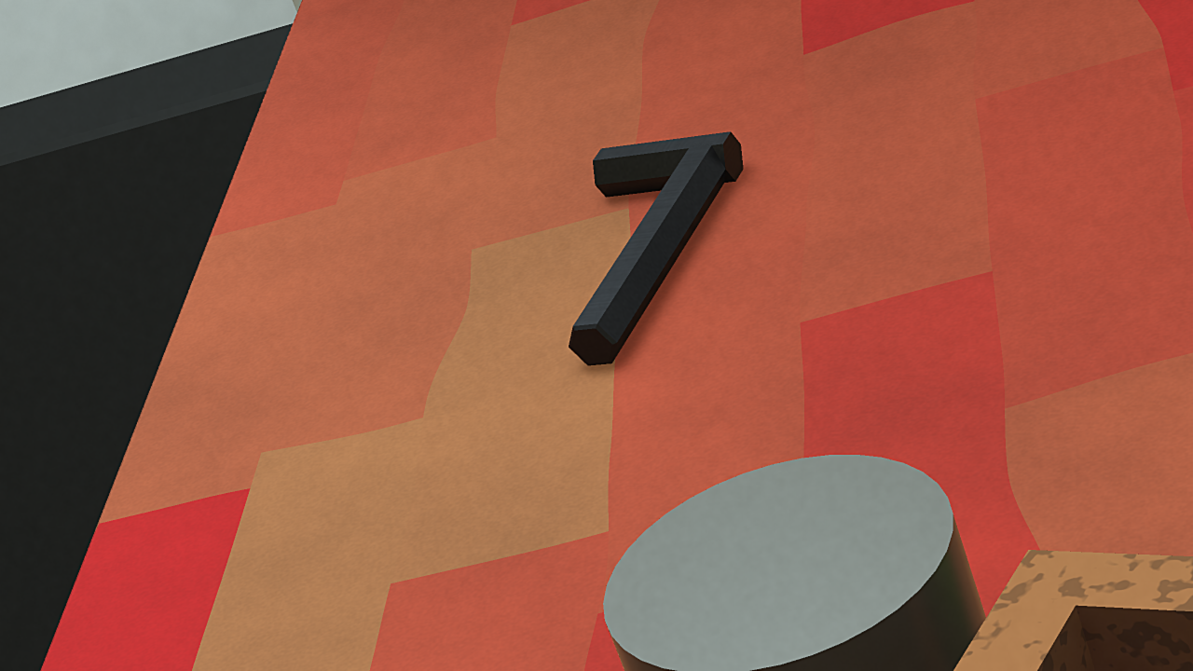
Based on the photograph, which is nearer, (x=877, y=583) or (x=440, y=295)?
(x=877, y=583)

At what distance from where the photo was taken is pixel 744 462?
460mm

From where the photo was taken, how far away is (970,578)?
11.72 inches

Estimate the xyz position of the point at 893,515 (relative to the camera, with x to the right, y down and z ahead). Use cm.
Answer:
(3.1, 1.9, 29.9)

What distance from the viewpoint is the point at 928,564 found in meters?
0.29

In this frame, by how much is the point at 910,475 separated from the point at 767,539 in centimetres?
1.7

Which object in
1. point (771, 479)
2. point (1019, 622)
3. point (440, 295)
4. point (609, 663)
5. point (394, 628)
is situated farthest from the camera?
point (440, 295)

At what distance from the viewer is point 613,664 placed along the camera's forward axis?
0.42m

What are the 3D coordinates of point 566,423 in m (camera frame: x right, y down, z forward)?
(-0.005, 0.015, 0.490)

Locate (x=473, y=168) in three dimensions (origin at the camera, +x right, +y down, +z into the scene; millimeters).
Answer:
(-25, -34, 597)

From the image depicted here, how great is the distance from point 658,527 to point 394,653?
14.1 cm

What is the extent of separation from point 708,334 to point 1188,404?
98 millimetres

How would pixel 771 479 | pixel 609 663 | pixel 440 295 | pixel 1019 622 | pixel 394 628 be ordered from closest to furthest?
pixel 1019 622 → pixel 771 479 → pixel 609 663 → pixel 394 628 → pixel 440 295

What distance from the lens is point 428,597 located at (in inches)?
17.95

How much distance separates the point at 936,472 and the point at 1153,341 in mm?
42

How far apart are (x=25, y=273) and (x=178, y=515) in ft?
3.55

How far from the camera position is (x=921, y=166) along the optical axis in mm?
531

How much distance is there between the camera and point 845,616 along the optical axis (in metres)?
0.29

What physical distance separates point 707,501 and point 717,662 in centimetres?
3.0

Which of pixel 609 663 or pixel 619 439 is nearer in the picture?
pixel 609 663

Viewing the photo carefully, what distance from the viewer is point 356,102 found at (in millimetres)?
650

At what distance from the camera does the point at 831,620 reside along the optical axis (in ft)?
0.94
